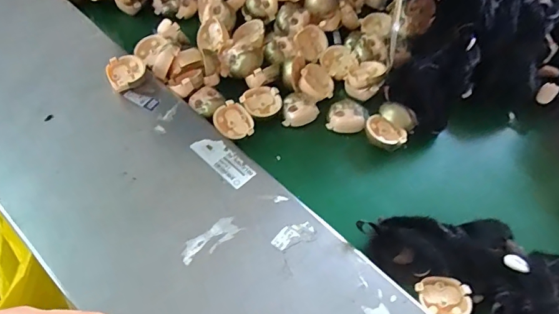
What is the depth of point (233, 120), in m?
0.513
